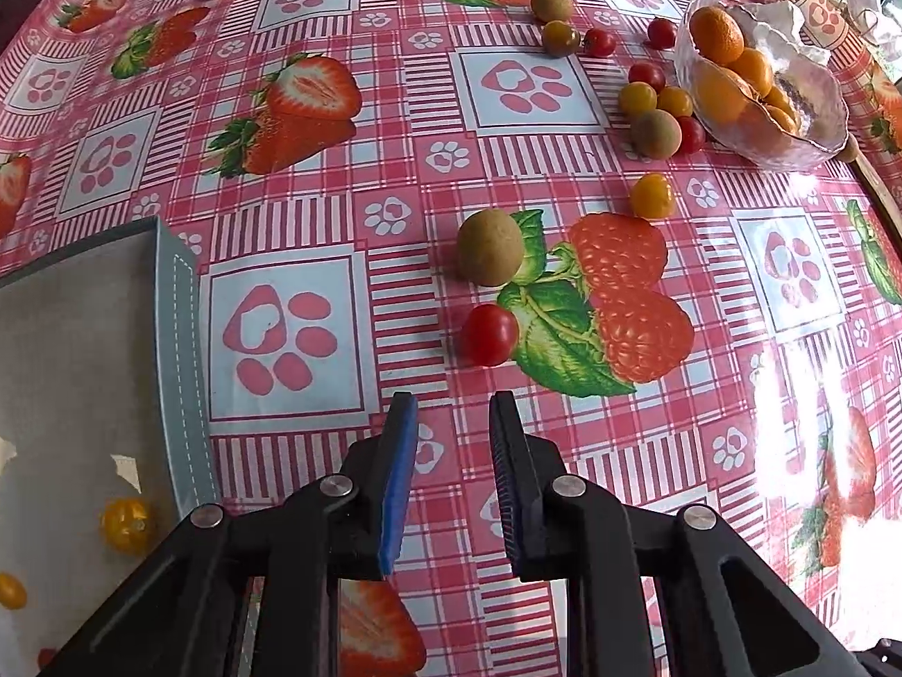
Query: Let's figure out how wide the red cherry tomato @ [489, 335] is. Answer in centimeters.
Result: 1.9cm
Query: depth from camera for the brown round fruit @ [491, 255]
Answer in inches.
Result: 5.8in
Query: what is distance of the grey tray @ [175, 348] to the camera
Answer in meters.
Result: 0.127m
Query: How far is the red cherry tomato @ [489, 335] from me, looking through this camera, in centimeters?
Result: 14.5cm
